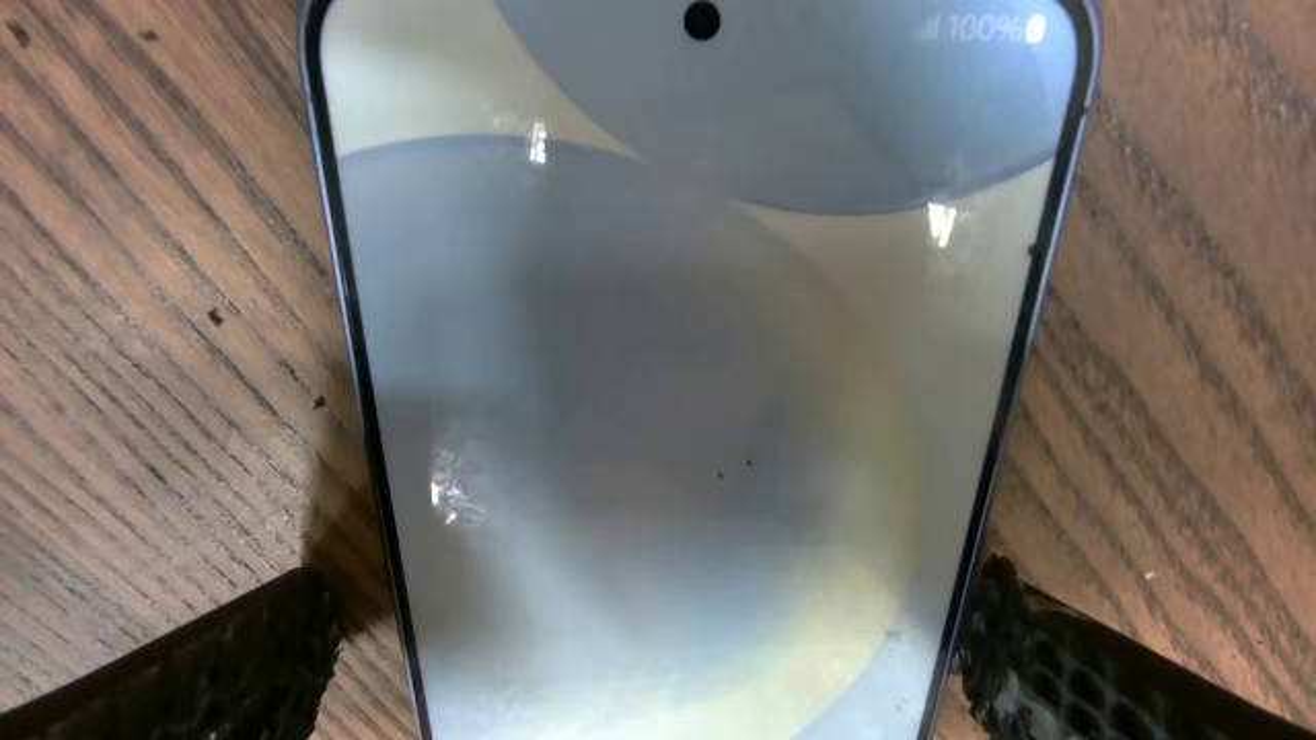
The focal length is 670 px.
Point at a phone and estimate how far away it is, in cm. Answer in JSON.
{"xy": [696, 208], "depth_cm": 7.3}
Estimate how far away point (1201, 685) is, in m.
0.064
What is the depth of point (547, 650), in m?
0.095
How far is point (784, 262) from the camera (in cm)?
7.6
